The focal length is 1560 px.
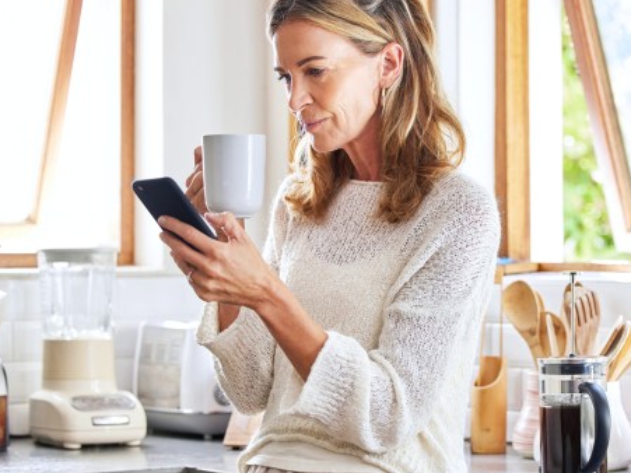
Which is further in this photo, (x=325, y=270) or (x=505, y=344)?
(x=505, y=344)

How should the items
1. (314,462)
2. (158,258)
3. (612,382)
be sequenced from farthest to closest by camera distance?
(158,258), (612,382), (314,462)

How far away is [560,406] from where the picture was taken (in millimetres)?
2676

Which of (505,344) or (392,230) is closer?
(392,230)

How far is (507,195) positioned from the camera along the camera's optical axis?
358 centimetres

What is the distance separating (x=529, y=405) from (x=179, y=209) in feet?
4.16

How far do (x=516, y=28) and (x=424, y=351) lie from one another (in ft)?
5.02

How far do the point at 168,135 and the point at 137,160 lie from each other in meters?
0.14

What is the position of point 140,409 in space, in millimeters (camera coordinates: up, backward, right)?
(-384, -3454, -388)

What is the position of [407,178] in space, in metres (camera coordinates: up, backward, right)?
(0.09, -2.42, 0.14)

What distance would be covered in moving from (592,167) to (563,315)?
2.63 ft

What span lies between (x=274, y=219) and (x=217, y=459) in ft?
2.34

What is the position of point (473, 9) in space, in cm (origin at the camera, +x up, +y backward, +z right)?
(53, -361, 37)

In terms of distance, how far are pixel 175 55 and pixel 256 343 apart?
158 cm

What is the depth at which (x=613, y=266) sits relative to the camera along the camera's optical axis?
3.46m

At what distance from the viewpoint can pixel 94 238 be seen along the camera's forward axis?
13.2ft

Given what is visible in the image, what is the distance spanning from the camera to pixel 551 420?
2.68 metres

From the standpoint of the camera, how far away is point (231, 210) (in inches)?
92.5

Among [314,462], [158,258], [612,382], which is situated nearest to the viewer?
[314,462]

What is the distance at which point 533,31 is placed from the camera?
11.8ft

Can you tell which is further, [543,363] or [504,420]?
[504,420]

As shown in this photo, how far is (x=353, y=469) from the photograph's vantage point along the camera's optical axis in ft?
7.60

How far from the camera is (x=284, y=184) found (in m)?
2.66
